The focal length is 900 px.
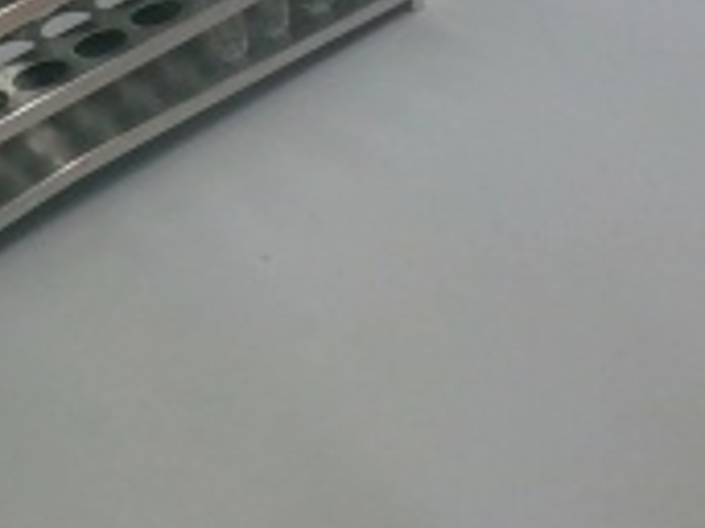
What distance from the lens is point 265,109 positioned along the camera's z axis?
336mm

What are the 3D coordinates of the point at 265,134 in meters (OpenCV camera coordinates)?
(-0.032, -0.046, 0.324)

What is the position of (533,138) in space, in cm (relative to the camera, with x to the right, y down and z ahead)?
(5.7, -4.0, 30.0)

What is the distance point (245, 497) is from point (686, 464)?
0.326 feet

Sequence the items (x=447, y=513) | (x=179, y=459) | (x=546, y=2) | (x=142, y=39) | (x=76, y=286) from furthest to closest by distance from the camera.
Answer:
(x=546, y=2)
(x=142, y=39)
(x=76, y=286)
(x=179, y=459)
(x=447, y=513)

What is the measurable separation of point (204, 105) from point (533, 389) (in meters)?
0.166

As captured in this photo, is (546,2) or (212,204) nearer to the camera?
(212,204)

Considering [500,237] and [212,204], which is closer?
[500,237]

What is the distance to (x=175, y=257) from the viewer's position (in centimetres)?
28.0

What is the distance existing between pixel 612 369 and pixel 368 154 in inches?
4.66

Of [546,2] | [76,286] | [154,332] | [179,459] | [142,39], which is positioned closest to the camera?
[179,459]

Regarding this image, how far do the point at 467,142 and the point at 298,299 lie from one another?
8.6 centimetres

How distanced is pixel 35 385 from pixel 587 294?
0.154m

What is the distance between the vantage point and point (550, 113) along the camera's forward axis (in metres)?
0.309

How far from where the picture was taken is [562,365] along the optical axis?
0.227 metres

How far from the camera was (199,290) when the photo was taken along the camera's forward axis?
0.266m

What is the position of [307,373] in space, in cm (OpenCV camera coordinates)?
(-1.2, 2.9, 23.6)

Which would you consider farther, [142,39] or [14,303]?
[142,39]

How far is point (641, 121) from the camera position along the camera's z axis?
29.8 cm

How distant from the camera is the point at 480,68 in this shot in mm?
336

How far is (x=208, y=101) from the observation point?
0.325 m

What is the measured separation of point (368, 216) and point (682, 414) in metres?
0.111

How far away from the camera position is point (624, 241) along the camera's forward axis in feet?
0.846
